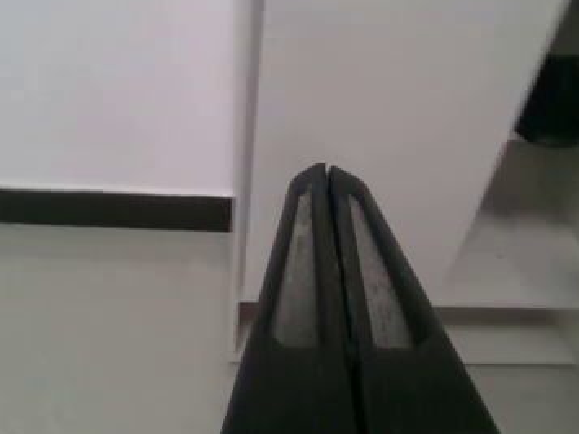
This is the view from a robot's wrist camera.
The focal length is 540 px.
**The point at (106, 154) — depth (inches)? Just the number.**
33.0

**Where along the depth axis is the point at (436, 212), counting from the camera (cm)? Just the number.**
60.4

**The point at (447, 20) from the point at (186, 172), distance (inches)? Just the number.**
20.6

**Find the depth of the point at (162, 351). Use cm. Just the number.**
76.7

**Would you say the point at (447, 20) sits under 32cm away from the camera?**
No

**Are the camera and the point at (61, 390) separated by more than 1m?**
No

